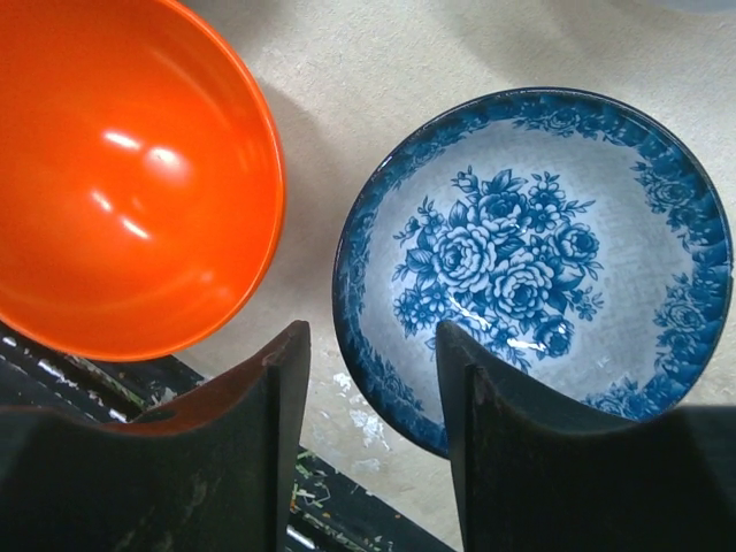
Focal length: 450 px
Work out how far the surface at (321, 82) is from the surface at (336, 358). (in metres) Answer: About 0.115 metres apart.
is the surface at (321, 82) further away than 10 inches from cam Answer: No.
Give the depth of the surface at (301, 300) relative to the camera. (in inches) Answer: The camera is 7.7 inches from the surface at (301, 300).
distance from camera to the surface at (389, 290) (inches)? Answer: The surface at (389, 290) sits about 6.6 inches away.
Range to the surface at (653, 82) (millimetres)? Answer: About 172 millimetres.
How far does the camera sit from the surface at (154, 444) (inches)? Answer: Close to 1.8 inches.
